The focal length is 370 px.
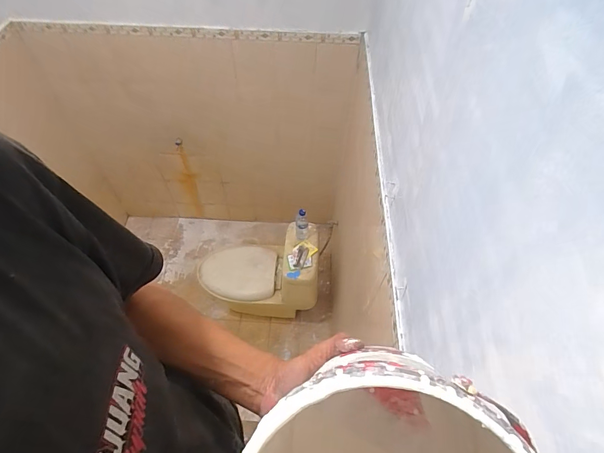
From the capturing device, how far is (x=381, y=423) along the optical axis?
0.351 m

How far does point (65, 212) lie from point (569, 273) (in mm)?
429

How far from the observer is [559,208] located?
0.370m

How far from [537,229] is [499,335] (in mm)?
145

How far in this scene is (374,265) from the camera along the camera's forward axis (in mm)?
2427

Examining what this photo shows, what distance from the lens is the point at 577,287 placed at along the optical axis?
340mm

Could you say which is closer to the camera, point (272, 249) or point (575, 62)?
point (575, 62)

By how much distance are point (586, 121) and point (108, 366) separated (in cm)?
44.2

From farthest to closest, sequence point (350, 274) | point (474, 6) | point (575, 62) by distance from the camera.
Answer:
point (350, 274) > point (474, 6) > point (575, 62)

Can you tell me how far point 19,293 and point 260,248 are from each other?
77.26 inches

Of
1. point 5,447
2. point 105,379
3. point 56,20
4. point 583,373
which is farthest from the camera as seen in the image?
point 56,20

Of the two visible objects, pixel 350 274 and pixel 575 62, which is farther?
pixel 350 274

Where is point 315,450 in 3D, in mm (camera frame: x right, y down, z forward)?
(13, 211, 345)

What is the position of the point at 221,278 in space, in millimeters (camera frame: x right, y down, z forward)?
(-451, 294, 2062)

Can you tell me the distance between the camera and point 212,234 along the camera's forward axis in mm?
2708

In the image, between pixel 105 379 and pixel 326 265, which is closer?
pixel 105 379

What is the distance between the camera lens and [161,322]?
0.399 meters

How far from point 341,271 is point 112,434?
2.394 m

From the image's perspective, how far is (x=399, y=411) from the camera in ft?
1.152

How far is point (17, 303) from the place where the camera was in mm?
187

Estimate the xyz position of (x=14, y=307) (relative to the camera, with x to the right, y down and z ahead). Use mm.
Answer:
(-145, 41, 185)

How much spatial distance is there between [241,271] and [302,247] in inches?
17.09

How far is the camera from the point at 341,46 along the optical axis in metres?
1.580
